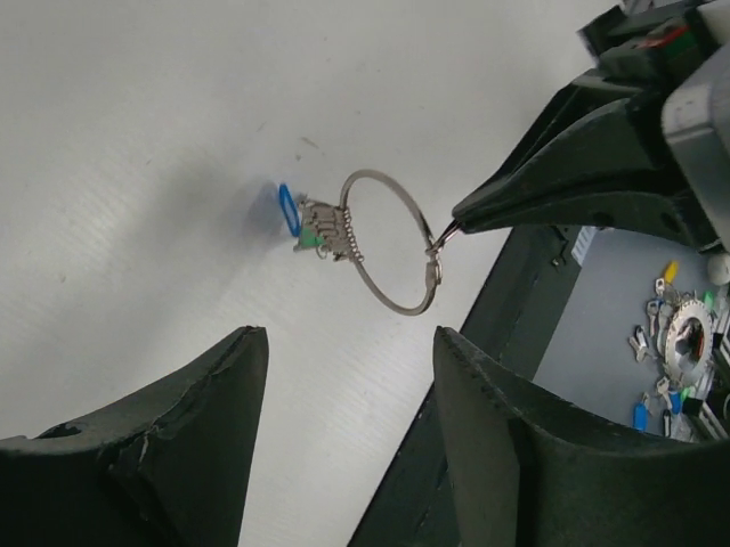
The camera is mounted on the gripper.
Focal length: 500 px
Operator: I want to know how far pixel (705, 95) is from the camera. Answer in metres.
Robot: Its depth is about 0.103 m.
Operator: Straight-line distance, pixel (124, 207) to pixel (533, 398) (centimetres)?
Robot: 30.0 cm or so.
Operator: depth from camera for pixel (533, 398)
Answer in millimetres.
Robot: 91 mm, roughly.
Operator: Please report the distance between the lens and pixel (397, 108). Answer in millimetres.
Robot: The camera is 444 mm from pixel (397, 108).
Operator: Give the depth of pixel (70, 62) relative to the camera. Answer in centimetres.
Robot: 29.7 cm from the camera.
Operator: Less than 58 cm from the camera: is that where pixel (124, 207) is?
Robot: Yep
